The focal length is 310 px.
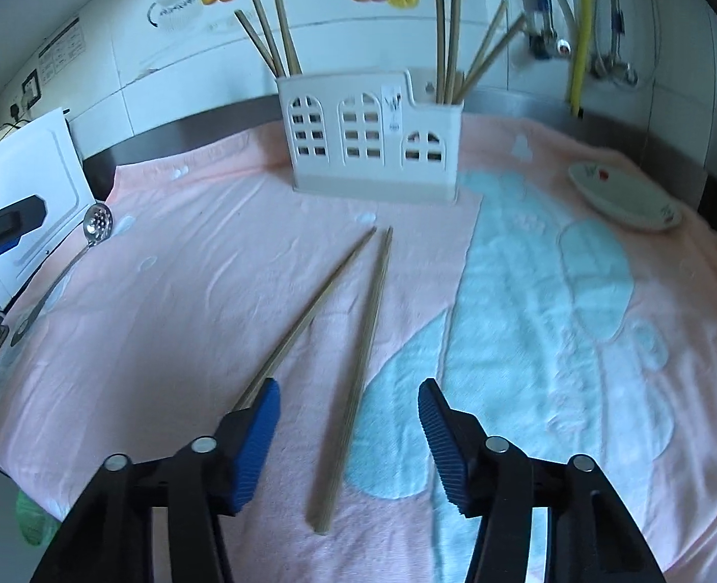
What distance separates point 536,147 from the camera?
38.9 centimetres

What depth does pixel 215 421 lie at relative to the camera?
0.150 metres

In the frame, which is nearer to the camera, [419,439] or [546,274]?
[419,439]

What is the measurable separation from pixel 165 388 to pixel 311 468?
0.362ft

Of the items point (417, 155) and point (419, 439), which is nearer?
point (419, 439)

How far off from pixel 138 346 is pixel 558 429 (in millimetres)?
285

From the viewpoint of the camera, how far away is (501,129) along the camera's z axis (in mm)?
387

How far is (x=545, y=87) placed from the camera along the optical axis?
13.90 inches

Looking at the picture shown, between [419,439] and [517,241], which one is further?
[517,241]

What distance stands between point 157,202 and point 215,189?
0.104 metres

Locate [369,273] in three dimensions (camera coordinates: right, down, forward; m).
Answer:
(0.009, -0.014, 0.235)

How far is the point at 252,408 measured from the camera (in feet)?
0.301

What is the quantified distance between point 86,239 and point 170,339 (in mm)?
331

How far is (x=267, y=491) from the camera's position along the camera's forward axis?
4.81 inches

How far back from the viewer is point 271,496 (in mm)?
120

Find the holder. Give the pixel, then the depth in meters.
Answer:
[373, 133], 0.283 meters

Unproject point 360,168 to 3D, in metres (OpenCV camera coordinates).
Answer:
(0.003, -0.130, 0.314)

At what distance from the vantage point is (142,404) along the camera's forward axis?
15.7cm
